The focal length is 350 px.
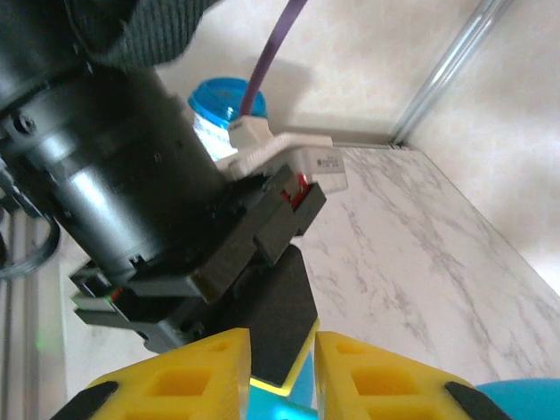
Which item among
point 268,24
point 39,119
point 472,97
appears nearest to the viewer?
point 39,119

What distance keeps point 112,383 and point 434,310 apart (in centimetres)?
46.1

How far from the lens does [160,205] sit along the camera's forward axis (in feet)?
0.351

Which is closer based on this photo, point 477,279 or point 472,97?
point 477,279

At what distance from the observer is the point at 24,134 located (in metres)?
0.094

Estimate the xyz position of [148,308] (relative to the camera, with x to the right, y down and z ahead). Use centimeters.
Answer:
(-4.5, 3.4, 11.9)

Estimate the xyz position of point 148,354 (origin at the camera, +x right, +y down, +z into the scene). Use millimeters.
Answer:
(-110, 121, 291)

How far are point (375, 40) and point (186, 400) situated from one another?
0.667 metres

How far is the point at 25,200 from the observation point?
10.0cm

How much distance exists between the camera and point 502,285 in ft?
1.786

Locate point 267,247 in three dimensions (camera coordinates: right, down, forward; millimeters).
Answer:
(-4, 11, 104)

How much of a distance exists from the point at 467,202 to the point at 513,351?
327 millimetres

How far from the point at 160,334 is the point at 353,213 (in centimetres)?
45.0

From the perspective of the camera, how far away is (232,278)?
9.3 centimetres

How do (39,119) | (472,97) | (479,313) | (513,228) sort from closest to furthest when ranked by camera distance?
1. (39,119)
2. (479,313)
3. (513,228)
4. (472,97)

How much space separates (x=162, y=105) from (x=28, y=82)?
0.035 m

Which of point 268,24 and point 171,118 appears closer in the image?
point 171,118

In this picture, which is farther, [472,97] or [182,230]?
[472,97]

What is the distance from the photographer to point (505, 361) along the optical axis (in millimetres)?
433

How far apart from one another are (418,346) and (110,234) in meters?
0.392

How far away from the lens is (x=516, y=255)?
62.3cm

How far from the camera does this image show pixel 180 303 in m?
0.112

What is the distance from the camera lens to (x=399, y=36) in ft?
2.054
